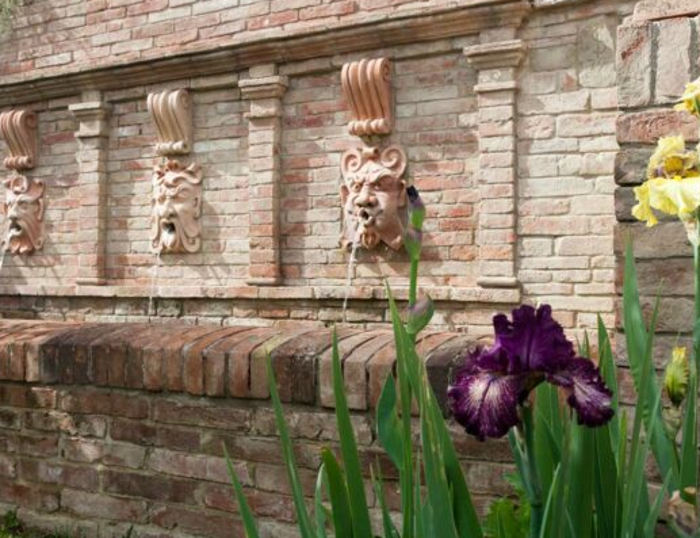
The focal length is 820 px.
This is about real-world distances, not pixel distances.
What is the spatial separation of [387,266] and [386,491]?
3.98m

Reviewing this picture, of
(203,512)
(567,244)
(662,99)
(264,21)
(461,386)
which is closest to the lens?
(461,386)

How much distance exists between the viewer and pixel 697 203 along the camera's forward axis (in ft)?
4.29

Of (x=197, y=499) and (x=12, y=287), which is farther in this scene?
(x=12, y=287)

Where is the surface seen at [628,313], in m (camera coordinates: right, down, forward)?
(0.48, 0.08, 1.42)

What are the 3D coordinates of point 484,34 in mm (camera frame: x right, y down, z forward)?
(939, -1642, 5777)

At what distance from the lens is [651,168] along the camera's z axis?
144cm

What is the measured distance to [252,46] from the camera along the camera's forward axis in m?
6.57

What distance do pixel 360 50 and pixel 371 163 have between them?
0.87 metres

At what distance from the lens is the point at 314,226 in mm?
6527

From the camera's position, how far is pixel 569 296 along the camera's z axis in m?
5.49

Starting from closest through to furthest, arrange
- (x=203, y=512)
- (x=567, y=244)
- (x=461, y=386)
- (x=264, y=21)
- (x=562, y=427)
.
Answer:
(x=461, y=386) < (x=562, y=427) < (x=203, y=512) < (x=567, y=244) < (x=264, y=21)

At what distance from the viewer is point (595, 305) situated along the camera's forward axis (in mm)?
5424

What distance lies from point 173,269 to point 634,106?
562 cm

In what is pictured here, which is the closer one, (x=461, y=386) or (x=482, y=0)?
(x=461, y=386)

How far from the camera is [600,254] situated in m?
5.40

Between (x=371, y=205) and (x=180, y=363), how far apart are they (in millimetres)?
3690

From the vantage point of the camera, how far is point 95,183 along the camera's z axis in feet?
24.7

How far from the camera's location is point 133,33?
24.6 ft

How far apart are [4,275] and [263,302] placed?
320 cm

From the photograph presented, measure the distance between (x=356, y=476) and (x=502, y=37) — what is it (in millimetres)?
4909

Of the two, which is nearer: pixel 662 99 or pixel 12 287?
pixel 662 99

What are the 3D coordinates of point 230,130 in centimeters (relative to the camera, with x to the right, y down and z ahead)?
(-101, -117, 695)
